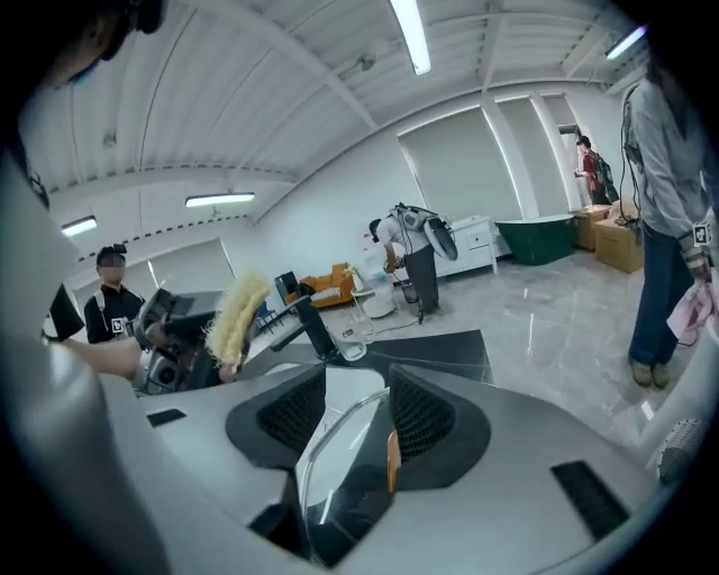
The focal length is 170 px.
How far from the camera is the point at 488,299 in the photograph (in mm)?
1554

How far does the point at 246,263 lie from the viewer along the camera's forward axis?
149.85 inches

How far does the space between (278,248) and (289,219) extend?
33.93 inches

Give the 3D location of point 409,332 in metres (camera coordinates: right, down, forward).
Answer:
(0.508, 0.502, 1.649)

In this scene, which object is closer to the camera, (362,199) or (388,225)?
(388,225)

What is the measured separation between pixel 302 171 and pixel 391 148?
1742 millimetres

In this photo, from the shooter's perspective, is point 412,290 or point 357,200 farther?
point 357,200

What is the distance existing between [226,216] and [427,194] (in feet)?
14.29

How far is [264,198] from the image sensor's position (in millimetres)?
3436

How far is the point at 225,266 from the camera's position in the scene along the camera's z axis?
3394mm

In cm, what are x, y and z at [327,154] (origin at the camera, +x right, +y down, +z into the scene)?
(-57.1, -232.3, 260.5)

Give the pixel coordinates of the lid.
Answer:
(337,454)

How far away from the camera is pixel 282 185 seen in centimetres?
323.7

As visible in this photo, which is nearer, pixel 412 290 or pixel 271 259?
pixel 412 290

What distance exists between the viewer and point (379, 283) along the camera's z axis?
7.245 ft

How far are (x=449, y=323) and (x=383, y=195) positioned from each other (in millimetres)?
2288

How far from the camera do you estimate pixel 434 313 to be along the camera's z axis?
1774 mm

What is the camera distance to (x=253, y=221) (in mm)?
4026
